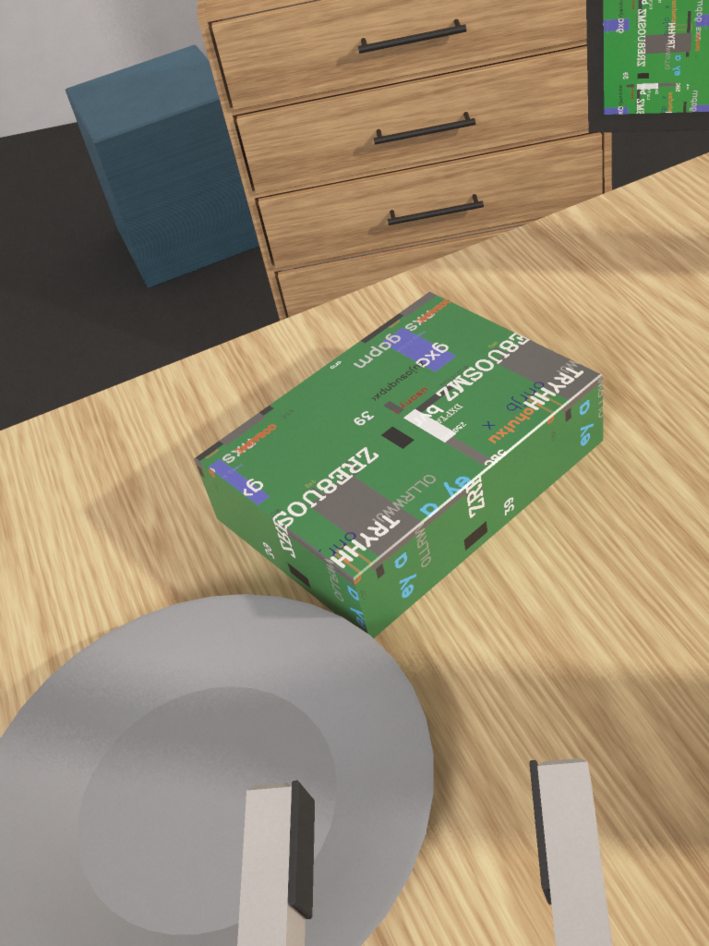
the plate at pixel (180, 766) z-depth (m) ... 0.489
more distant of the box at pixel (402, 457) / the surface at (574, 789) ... box at pixel (402, 457)
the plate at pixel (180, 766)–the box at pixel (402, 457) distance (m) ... 0.183
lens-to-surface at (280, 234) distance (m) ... 1.825
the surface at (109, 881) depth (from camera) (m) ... 0.455
